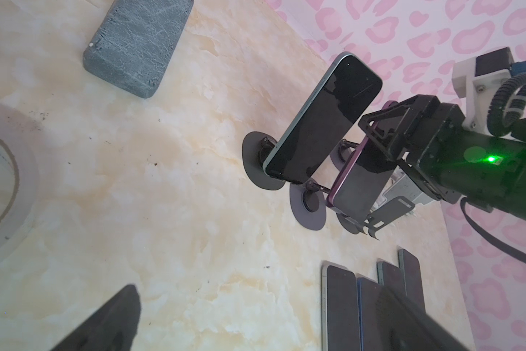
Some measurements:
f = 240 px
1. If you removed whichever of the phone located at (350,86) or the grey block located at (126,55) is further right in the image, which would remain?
The grey block
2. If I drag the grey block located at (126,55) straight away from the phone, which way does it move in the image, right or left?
Left
